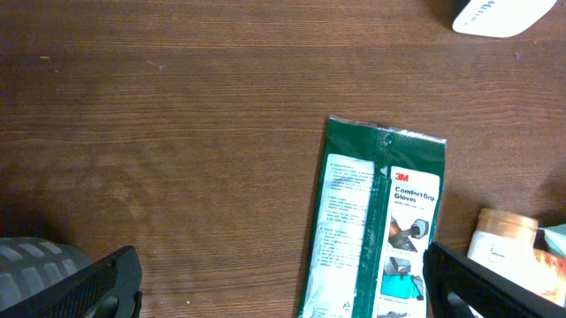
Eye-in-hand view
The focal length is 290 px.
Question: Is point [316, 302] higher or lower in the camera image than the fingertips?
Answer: Lower

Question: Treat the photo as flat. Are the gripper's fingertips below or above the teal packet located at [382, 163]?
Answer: Below

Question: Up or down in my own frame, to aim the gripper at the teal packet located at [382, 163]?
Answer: Down

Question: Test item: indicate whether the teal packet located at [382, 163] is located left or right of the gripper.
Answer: Right

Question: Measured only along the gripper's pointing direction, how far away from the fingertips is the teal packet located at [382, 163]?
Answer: 8.4 in

